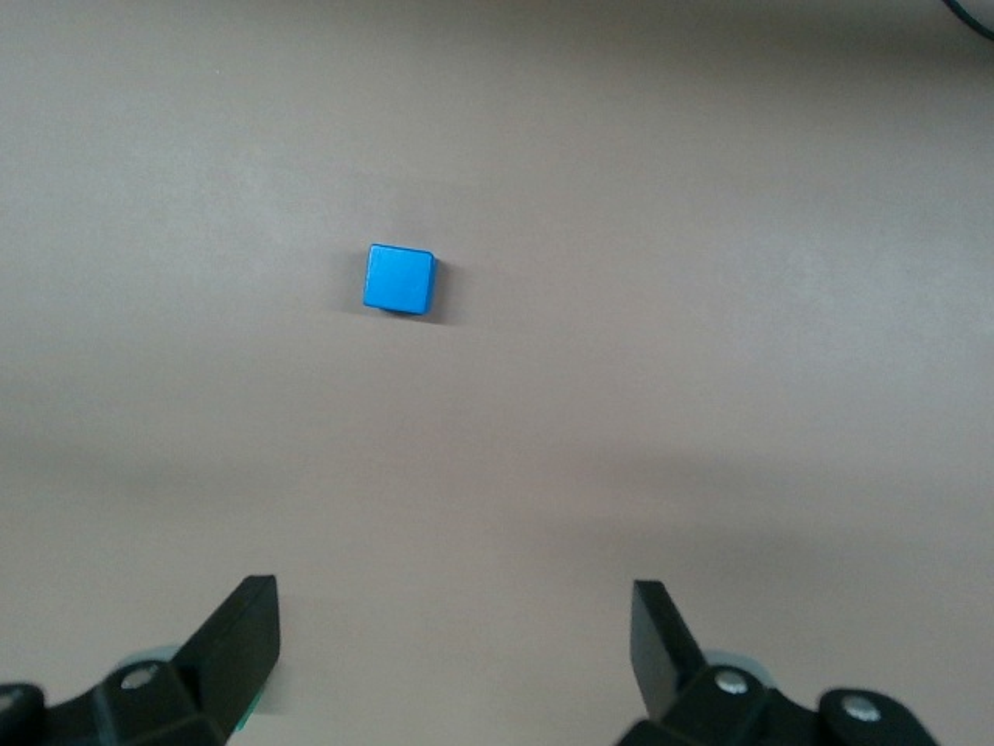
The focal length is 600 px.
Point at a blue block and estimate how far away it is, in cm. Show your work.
Position in the image: (398, 272)
Endpoints: (367, 275), (432, 284)
Size in pixels = sqrt((432 - 367)^2 + (284 - 275)^2) = 66 px
Actual size: about 5.1 cm
Depth = focal length * actual size / size in pixels = 600 * 5.1 / 66 = 46.4 cm
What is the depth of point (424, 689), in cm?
56.1
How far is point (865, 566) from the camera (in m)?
0.556
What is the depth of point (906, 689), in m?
0.570
